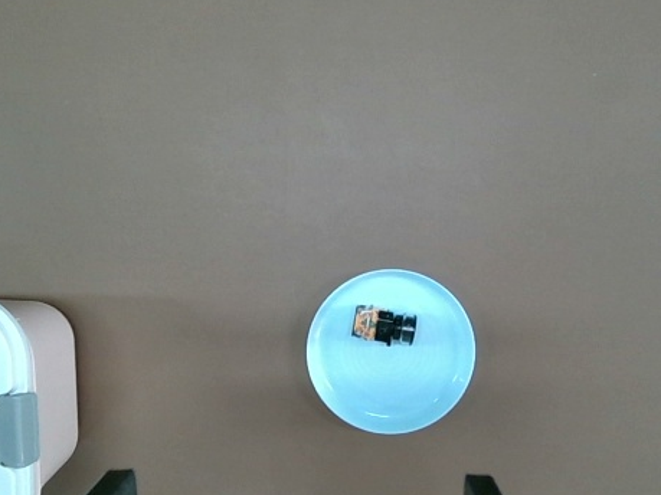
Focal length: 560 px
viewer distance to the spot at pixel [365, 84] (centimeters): 61.3
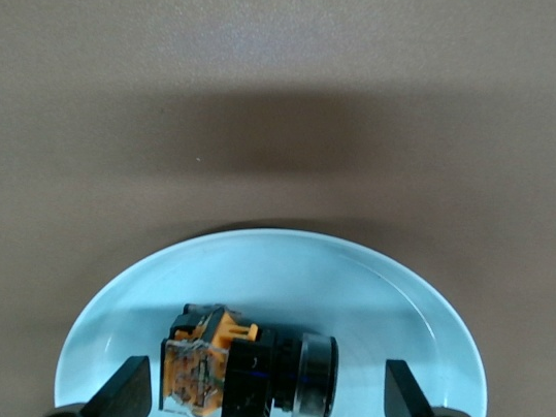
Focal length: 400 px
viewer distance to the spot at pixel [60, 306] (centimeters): 17.8
